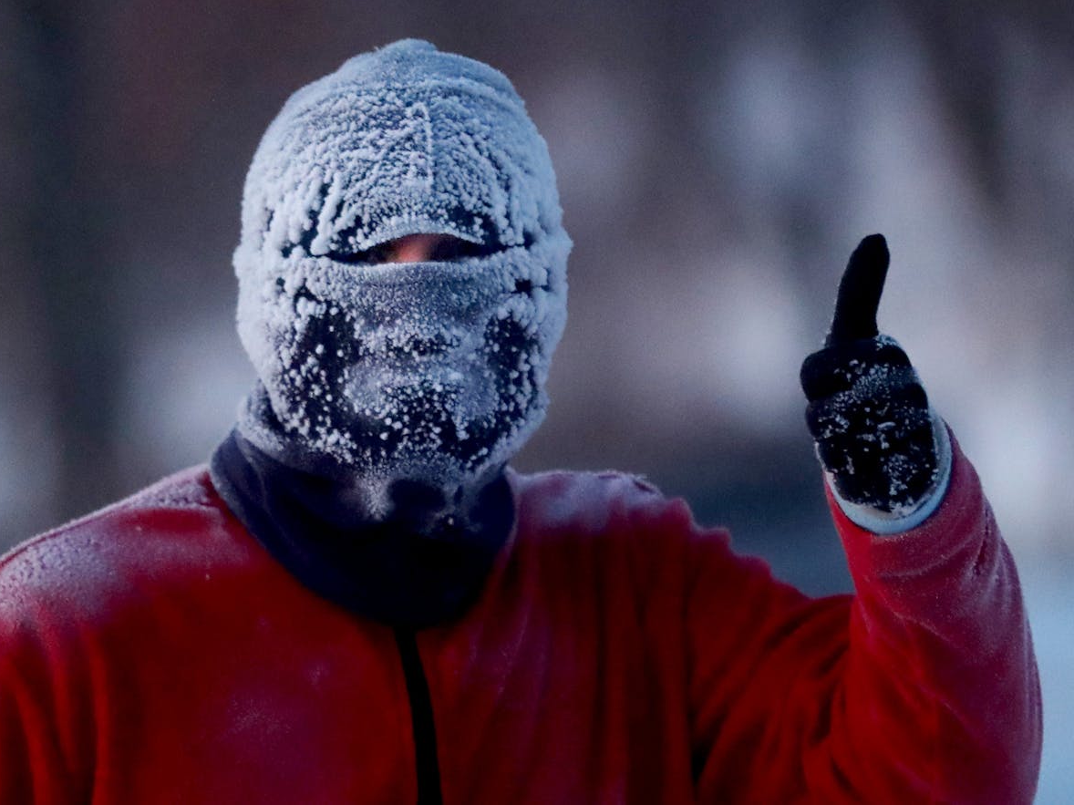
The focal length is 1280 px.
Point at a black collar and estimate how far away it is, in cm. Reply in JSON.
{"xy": [366, 551], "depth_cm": 84.5}
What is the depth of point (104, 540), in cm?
84.2
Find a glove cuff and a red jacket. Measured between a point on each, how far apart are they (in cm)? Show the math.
Glove cuff: pixel (913, 510), depth ≈ 72.3 cm
Red jacket: pixel (509, 675), depth ≈ 87.4 cm
Gap across the image ≈ 25.8 cm
Depth gap = 87.4 − 72.3 = 15.1 cm
Total distance = √(gap across the image² + depth gap²) = √(25.8² + 15.1²) = 29.9 cm
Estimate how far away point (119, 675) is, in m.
0.796
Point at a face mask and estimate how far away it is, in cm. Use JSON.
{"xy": [398, 323], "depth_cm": 81.2}
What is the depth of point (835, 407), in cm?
72.5
